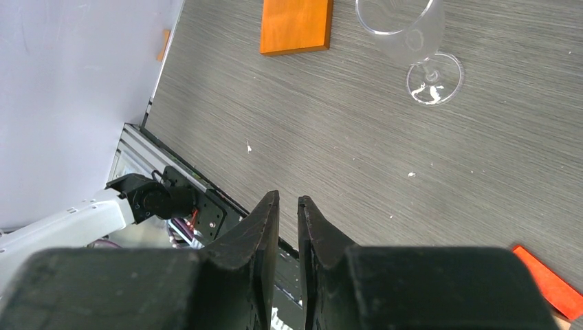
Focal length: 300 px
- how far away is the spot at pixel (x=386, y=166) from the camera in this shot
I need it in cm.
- Approximately 40.5 cm.
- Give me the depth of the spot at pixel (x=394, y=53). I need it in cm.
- Approximately 23.7 cm.
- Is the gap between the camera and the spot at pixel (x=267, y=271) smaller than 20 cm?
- Yep.
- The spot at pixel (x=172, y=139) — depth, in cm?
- Approximately 65.2 cm.
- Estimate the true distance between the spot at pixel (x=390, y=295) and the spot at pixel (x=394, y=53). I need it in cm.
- Approximately 24.2 cm.
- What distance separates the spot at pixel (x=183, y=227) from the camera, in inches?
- Approximately 24.3 in.
